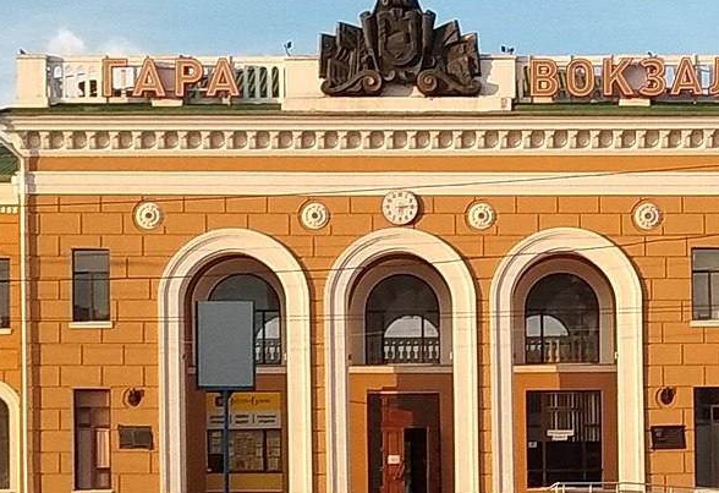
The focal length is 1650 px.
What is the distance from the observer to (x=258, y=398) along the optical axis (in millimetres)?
34093

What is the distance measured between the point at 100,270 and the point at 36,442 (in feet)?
11.6

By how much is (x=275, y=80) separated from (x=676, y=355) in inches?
379

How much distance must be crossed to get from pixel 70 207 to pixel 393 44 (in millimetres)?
7058

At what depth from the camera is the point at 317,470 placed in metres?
32.3

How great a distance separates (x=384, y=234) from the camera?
32.4 m

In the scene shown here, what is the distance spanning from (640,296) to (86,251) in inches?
430

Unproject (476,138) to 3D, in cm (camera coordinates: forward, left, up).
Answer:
(3226, -229, 211)

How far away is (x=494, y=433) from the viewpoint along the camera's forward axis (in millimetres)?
32239

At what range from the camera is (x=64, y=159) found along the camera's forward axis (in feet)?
106

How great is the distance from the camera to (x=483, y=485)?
32232 millimetres

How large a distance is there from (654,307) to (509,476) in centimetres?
441

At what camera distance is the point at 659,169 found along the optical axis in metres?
32.4

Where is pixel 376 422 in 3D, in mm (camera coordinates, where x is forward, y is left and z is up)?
(34052, -341, -3645)

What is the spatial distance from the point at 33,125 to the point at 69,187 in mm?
1377

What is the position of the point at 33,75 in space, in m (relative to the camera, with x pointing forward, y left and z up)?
(32.54, 6.39, 3.36)

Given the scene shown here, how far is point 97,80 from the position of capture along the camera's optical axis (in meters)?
32.6

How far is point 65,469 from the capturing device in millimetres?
32032
